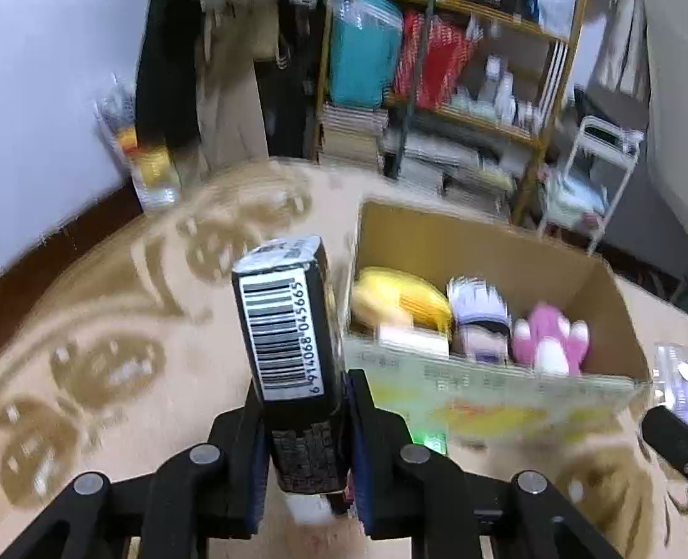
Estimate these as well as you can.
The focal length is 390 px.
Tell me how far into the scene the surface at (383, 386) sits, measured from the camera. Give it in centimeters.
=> 22.9 centimeters
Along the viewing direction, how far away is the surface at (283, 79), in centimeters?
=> 107.9 centimeters
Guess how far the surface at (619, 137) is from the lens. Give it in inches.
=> 29.9 inches
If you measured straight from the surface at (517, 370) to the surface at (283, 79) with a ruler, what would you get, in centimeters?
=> 114.1 centimeters
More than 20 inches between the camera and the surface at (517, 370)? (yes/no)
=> no
